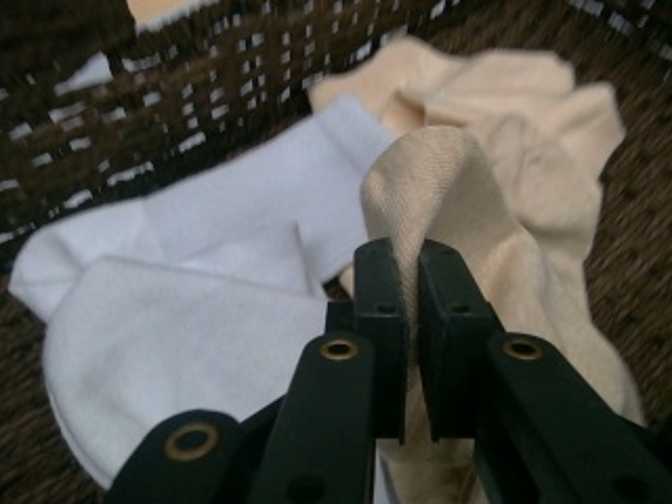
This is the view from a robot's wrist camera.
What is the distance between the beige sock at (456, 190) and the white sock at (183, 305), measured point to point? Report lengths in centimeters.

8.9

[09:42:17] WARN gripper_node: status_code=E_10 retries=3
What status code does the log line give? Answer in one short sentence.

The status code is E_10.

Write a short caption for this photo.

Gripper picking up fabric in a woven basket

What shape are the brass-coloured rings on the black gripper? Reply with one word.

Round

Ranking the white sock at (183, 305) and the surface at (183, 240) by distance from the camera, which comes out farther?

surface at (183, 240)

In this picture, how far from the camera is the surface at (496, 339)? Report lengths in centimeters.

7.1

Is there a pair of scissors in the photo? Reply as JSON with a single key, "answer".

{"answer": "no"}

